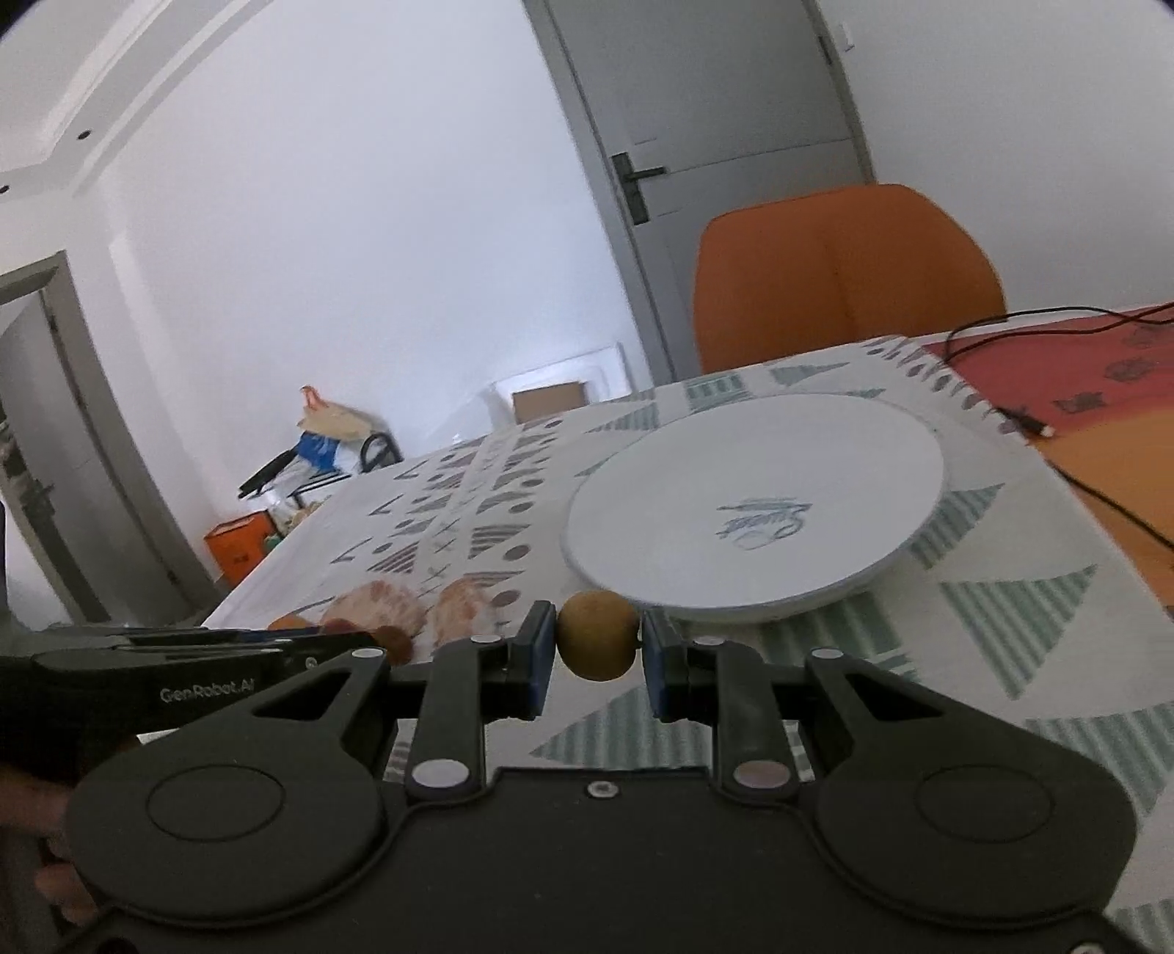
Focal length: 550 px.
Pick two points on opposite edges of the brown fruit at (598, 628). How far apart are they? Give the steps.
True size ≈ 2.2 cm
Edge pixels: (598, 591), (598, 682)
Size in pixels = 682 - 591 = 91 px
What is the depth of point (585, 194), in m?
1.541
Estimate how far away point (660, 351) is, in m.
1.745
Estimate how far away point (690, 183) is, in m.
1.482
